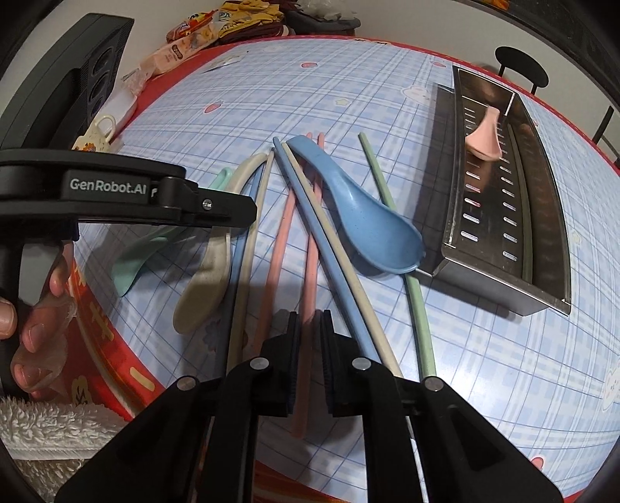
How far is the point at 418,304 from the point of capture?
12.2 centimetres

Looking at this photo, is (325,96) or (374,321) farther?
(325,96)

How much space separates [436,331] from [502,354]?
0.053 meters

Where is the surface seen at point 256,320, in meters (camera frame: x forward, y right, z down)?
(0.136, -0.031, 0.038)

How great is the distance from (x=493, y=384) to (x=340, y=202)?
152 mm

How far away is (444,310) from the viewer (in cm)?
12.1

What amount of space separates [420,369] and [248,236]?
0.135 m

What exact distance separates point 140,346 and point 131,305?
0.037m

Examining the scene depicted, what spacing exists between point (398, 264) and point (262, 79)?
329 millimetres

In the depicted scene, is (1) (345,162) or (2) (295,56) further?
(2) (295,56)

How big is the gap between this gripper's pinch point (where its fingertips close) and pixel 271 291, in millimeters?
31

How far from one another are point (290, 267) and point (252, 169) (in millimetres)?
86

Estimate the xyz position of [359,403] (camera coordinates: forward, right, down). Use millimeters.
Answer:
(62, 16, 44)

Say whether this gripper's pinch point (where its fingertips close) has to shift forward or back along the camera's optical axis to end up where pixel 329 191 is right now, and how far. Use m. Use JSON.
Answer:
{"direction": "forward", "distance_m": 0.034}

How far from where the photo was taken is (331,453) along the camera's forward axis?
0.098 metres

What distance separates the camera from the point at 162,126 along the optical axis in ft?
0.879

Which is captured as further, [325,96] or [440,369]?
[325,96]

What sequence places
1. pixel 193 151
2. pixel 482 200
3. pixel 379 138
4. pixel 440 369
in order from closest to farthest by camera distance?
pixel 440 369 < pixel 482 200 < pixel 379 138 < pixel 193 151

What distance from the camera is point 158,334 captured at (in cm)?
14.0

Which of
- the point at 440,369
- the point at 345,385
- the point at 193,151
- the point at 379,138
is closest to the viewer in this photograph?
the point at 345,385

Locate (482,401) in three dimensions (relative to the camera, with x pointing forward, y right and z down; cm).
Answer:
(9.3, 10.4, 8.6)

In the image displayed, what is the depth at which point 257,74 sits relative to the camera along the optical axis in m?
0.286

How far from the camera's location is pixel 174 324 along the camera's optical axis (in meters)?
0.129

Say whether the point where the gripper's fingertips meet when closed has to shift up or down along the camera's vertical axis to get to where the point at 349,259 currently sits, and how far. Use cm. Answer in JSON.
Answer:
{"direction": "up", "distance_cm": 3.6}

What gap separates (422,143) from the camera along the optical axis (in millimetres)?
177

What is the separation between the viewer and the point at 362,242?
0.439ft

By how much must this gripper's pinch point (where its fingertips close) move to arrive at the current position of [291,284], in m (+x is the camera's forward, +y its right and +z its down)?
(0.013, -0.011, -0.020)
